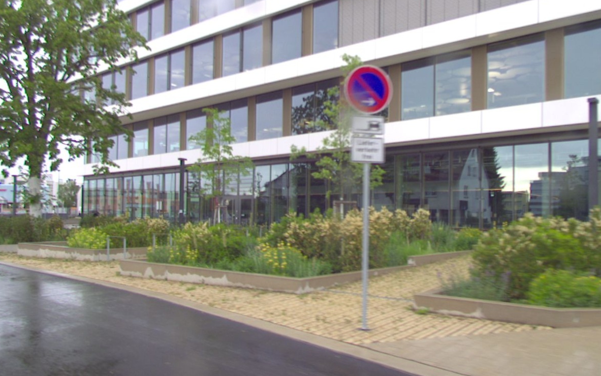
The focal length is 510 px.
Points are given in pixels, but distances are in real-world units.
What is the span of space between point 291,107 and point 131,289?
23.4 m

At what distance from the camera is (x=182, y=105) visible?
123ft

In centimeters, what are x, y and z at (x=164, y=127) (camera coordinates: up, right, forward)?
(527, -1211, 4580)

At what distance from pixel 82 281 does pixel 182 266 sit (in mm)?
2422

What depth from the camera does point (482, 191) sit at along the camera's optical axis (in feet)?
81.2

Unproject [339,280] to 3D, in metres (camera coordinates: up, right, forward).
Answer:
(-2.04, 0.88, 11.43)

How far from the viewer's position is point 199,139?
25061 mm

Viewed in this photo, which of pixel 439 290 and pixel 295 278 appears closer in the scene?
pixel 439 290

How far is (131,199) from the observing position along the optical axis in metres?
45.9

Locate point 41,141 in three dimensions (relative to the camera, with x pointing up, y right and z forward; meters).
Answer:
(2.37, -13.56, 26.98)

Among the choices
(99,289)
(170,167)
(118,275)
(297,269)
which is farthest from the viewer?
(170,167)

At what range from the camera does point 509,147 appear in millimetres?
24025

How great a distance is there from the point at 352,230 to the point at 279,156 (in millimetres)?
21562

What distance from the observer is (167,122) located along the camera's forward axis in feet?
143

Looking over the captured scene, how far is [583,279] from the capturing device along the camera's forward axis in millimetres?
6649

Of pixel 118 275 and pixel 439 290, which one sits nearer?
pixel 439 290

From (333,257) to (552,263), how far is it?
195 inches

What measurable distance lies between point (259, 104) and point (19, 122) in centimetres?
1650

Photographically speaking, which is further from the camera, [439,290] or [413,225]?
[413,225]

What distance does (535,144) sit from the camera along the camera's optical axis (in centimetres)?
2311

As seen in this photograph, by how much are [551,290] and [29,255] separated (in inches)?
732

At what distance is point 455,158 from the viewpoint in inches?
233

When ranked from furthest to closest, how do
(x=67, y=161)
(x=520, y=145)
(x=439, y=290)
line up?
1. (x=67, y=161)
2. (x=520, y=145)
3. (x=439, y=290)
